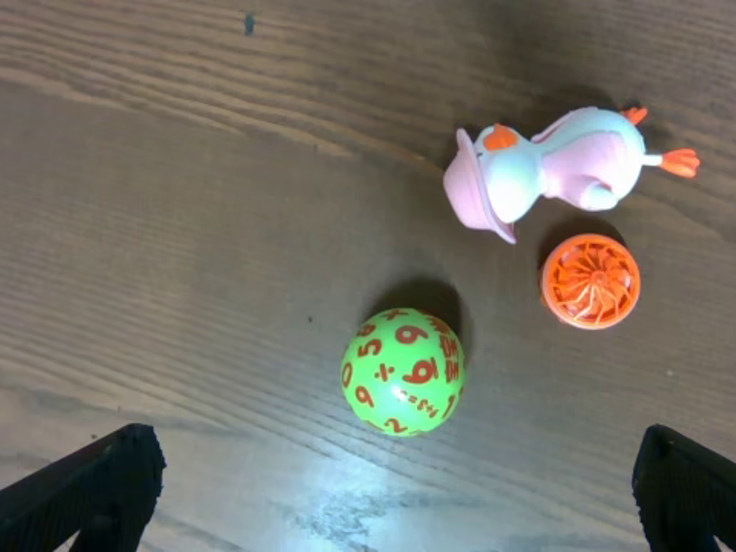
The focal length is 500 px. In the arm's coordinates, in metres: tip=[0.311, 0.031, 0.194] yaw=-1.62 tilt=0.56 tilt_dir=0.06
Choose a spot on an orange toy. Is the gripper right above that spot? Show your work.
Orange toy: pixel (591, 273)
Where the gripper would land: (405, 377)
Error right in the picture ≈ 0.099 m
Error up in the picture ≈ 0.053 m
Picture right, in the arm's axes = (cos(yaw), sin(yaw)) = (cos(-1.62), sin(-1.62)) = (-0.049, -0.999)
Picture up, in the arm's axes = (-sin(yaw), cos(yaw)) = (0.999, -0.049)
Move = error right * picture right + error up * picture up = 0.099 * (-0.049, -0.999) + 0.053 * (0.999, -0.049) = (0.048, -0.101) m
Goal = tip + move = (0.311, 0.031) + (0.048, -0.101) = (0.359, -0.070) m
Length of the move = sqrt(0.048^2 + (-0.101)^2) = 0.112 m
Lined up (within 0.02 m)? 0.112 >= 0.02, so no
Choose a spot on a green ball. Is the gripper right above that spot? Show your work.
Green ball: pixel (404, 367)
Where the gripper would land: (405, 377)
Error right in the picture ≈ 0.000 m
Error up in the picture ≈ 0.005 m
Picture right, in the arm's axes = (cos(yaw), sin(yaw)) = (cos(-1.62), sin(-1.62)) = (-0.049, -0.999)
Picture up, in the arm's axes = (-sin(yaw), cos(yaw)) = (0.999, -0.049)
Move = error right * picture right + error up * picture up = 0.000 * (-0.049, -0.999) + 0.005 * (0.999, -0.049) = (0.005, 0.000) m
Goal = tip + move = (0.311, 0.031) + (0.005, 0.000) = (0.316, 0.031) m
Length of the move = sqrt(0.005^2 + 0.000^2) = 0.005 m
Lined up (within 0.02 m)? 0.005 < 0.02, so yes
